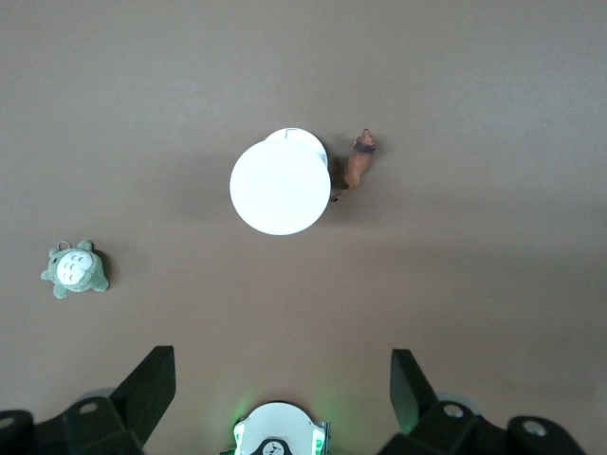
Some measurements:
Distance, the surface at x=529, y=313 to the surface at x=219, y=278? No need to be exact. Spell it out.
Twenty-three inches
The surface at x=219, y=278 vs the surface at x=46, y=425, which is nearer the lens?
The surface at x=46, y=425
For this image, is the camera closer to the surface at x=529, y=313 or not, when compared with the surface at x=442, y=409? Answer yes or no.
No
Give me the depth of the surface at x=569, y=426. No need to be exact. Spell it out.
Twenty-eight inches
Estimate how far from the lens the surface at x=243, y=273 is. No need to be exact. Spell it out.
Twenty-seven inches
